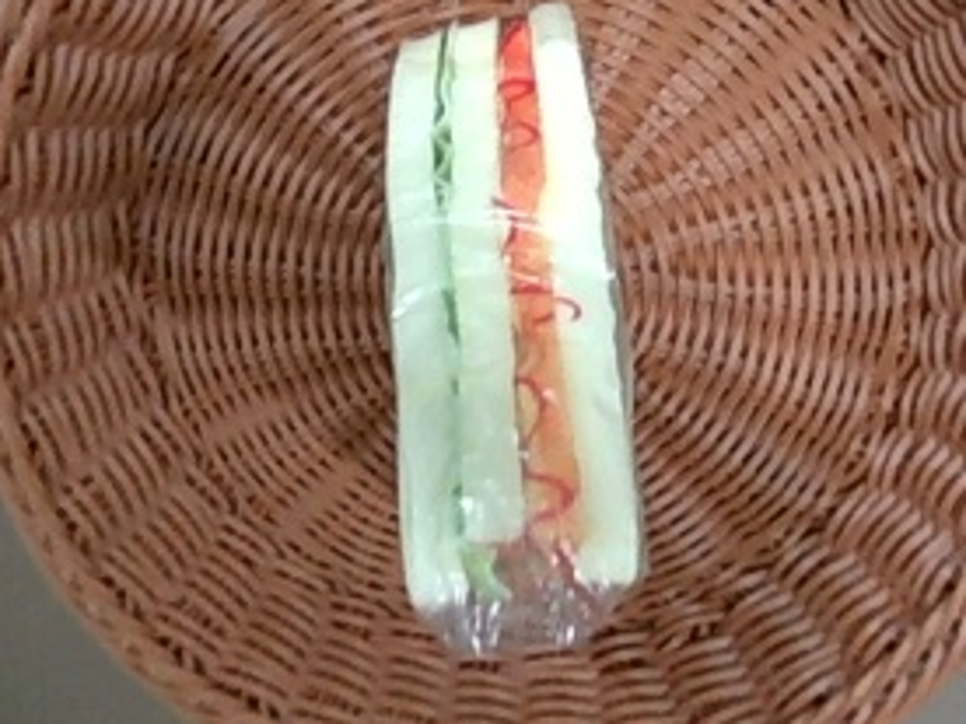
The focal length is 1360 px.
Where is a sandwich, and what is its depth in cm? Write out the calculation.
Location: (509, 323)
Endpoints: (395, 340), (621, 321)
Span in the image = √((621 − 395)² + (340 − 321)²) = 227 px
Physical span ≈ 5.0 cm
Depth = focal length × physical span ÷ span in the image = 1360 × 5.0 ÷ 227 = 30.0 cm
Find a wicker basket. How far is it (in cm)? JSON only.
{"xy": [827, 243], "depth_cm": 36.5}
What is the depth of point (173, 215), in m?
0.387
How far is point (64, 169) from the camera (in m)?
0.363
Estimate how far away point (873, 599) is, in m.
0.358
